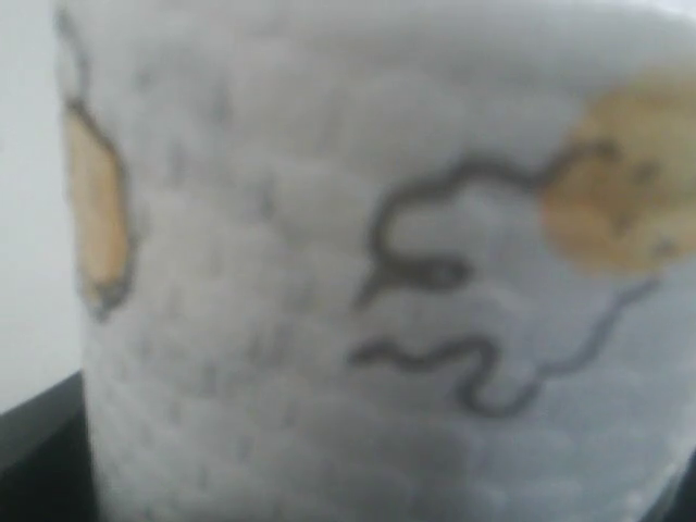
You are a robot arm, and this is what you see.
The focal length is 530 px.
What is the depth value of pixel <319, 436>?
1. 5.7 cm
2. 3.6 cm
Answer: 1
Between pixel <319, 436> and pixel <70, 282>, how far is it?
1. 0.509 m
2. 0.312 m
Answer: 2
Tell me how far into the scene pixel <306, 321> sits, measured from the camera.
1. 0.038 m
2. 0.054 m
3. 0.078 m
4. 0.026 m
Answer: 2
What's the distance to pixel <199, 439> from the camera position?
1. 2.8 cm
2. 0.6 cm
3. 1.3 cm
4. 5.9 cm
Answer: 4
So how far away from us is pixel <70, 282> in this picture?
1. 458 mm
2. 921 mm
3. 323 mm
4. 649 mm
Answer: 3
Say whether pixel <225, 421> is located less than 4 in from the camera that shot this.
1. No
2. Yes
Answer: 2
